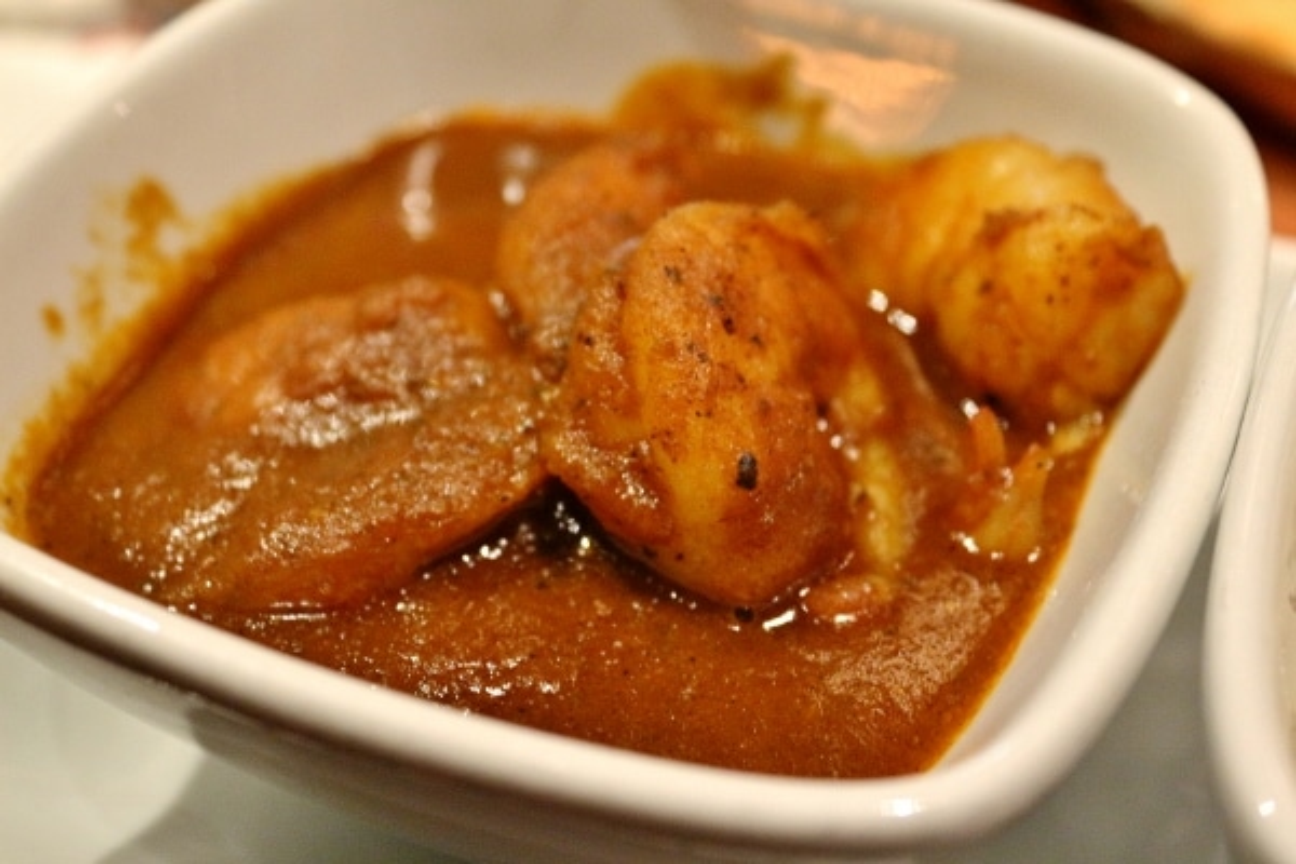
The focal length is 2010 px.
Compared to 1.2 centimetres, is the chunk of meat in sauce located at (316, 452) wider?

Yes

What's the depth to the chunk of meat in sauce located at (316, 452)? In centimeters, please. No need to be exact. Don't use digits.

Twenty centimetres

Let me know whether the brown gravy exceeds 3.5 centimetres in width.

Yes

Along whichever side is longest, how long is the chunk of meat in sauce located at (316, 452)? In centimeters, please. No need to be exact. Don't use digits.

Five centimetres

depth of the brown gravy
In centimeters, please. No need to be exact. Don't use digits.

Nineteen centimetres

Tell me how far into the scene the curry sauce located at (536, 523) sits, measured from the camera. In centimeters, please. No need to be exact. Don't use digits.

Twenty centimetres

